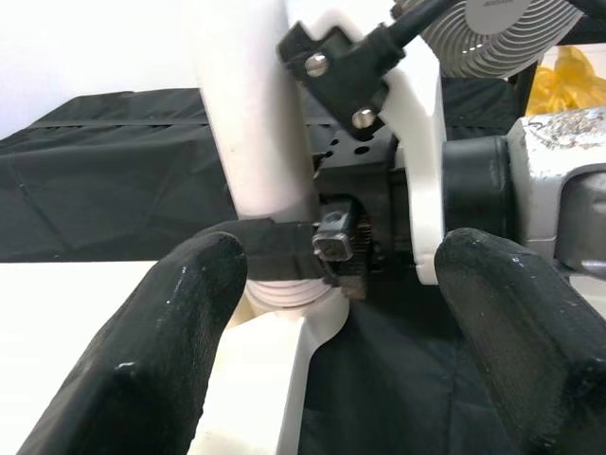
Which is further into the scene, the slanted leg seen at [251, 113] or pixel [164, 322]?
slanted leg seen at [251, 113]
What is the depth value of pixel [183, 162], in mm? Roughly is fine. Just the number.
323
Is the distance from the camera to pixel [566, 186] smaller than the distance from the camera to pixel [508, 320]? Write 1 for yes and 0 for no.
0
What depth would a depth sensor at the camera report for pixel [78, 90], in mm? Roughly is fine. Just the number.
515
I want to know how far pixel [575, 257] is from the camera. Report lengths in mm. Roughly is fine. Just the number.
109
